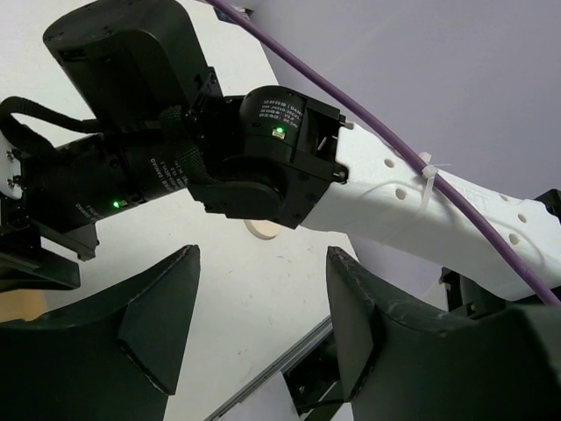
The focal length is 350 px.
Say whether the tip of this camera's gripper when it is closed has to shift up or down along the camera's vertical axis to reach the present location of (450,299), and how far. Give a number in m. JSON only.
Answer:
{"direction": "down", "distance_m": 0.067}

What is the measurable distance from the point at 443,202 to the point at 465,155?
0.53 meters

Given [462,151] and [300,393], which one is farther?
[462,151]

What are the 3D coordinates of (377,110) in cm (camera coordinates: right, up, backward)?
(22.4, 22.3, -74.4)

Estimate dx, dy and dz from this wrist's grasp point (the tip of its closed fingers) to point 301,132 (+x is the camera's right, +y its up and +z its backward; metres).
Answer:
(0.021, 0.065, -0.053)

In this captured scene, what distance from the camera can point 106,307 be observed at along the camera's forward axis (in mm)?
80

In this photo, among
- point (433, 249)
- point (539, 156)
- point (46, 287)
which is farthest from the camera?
point (539, 156)

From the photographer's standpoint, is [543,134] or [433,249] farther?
[543,134]

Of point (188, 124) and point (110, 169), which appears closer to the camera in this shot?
point (188, 124)

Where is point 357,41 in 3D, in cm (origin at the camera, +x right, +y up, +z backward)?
(18.0, 37.1, -73.8)

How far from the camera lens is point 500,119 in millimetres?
611

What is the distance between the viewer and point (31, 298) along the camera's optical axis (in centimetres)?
30.7

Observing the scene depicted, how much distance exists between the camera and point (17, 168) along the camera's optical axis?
8.08 inches

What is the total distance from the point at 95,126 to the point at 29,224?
0.07 metres

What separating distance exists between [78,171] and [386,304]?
0.20m

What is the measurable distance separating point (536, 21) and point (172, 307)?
719 mm

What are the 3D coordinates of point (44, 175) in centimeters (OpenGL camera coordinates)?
(-14.4, 2.4, -21.4)

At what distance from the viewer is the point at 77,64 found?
6.47 inches

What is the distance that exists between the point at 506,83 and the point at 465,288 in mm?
471

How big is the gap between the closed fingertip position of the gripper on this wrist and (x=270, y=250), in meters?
0.47

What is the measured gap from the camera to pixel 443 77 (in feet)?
2.14

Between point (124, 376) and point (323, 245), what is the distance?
2.171 ft

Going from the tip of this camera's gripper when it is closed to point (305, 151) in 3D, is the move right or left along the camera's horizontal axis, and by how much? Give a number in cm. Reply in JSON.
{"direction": "right", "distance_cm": 2.4}

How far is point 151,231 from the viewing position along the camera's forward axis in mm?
472

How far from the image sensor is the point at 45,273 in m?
0.23

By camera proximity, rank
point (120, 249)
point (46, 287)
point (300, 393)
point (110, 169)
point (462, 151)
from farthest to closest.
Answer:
1. point (462, 151)
2. point (300, 393)
3. point (120, 249)
4. point (46, 287)
5. point (110, 169)

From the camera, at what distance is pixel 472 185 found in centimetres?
23.9
